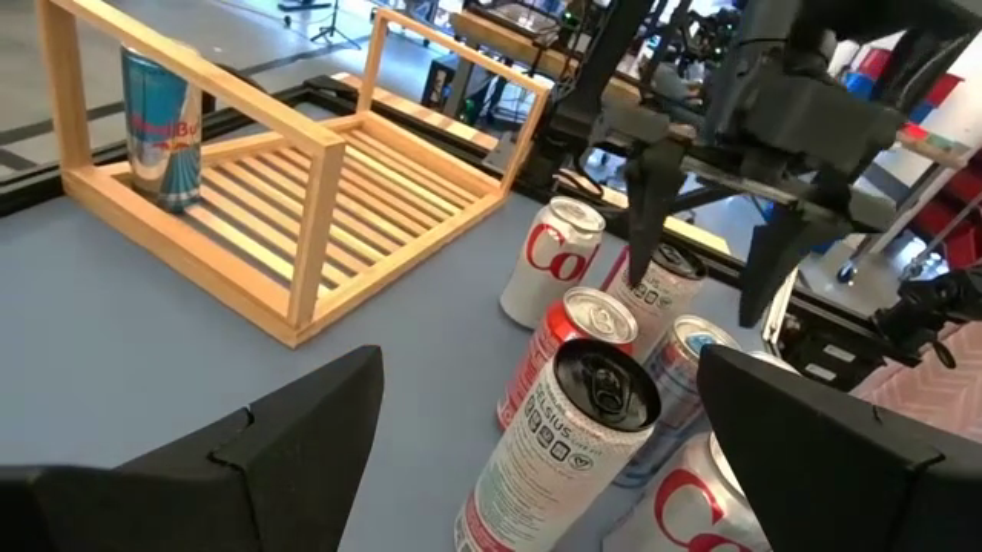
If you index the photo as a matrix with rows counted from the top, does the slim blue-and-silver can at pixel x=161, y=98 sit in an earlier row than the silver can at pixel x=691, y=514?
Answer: yes
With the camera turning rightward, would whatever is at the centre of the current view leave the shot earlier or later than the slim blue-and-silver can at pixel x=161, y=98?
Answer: later
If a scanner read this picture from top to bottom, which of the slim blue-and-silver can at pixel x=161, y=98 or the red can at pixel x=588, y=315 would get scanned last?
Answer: the red can
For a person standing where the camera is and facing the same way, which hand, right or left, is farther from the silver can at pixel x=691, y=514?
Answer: left
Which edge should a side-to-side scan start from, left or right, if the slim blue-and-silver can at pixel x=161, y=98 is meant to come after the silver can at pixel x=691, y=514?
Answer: right
